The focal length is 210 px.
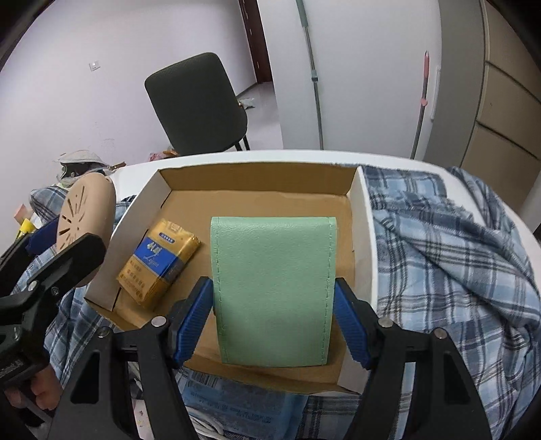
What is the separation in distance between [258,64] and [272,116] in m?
1.839

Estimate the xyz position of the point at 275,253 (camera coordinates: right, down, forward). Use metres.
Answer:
(0.003, 0.015, 0.111)

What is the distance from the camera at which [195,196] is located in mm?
249

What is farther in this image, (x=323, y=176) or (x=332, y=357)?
(x=323, y=176)

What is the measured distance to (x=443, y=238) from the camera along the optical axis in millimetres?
143

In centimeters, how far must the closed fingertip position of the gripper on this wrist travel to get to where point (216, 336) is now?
7.0

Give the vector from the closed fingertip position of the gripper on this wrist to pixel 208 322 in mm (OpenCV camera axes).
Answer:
(-52, 43, 25)

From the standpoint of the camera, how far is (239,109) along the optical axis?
0.967 m

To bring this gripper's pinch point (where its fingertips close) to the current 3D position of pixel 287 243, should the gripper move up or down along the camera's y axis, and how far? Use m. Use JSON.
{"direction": "up", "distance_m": 0.027}

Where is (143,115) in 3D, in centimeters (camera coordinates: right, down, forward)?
(-117.9, -102.8, 147.3)

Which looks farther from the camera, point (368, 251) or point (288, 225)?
point (368, 251)

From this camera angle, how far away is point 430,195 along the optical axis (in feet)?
0.645

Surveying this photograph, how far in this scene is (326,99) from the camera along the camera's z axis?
99.9 cm

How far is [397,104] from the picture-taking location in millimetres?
848

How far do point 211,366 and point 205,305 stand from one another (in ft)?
0.191

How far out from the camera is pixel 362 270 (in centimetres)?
13.8

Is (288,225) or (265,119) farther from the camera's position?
(265,119)

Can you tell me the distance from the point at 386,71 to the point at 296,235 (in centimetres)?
118.3

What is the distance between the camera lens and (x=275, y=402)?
0.094m

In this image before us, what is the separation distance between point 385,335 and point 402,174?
0.236 m

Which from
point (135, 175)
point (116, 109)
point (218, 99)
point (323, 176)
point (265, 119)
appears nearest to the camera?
point (323, 176)

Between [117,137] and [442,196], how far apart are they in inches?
78.18

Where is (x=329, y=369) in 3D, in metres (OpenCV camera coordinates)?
(0.043, 0.101, 0.117)

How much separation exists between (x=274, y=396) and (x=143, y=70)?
7.466 ft

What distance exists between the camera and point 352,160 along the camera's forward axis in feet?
0.862

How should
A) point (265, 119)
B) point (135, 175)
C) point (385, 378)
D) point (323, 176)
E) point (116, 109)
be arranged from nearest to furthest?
point (385, 378) → point (323, 176) → point (135, 175) → point (116, 109) → point (265, 119)

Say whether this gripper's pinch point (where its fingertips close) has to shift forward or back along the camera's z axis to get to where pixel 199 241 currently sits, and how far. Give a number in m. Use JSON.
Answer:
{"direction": "forward", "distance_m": 0.070}
